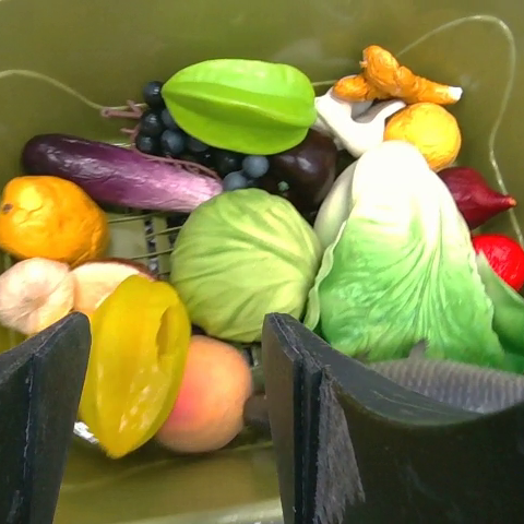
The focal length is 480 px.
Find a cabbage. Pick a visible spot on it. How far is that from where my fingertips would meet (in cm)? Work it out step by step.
Where the fingertips would meet: pixel (174, 321), depth ≈ 14.9 cm
Cabbage: pixel (401, 294), depth ≈ 27.1 cm
Forward = object depth - fingertip depth = 27.1 - 14.9 = 12.2 cm
Right of the fingertips ≈ 12.4 cm
Down from the fingertips ≈ -0.1 cm
Total distance = √(forward² + right² + down²) = √(12.2² + 12.4² + (-0.1)²) = 17.4 cm
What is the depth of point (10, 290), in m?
0.276
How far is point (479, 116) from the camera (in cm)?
34.7
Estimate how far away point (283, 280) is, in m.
0.280
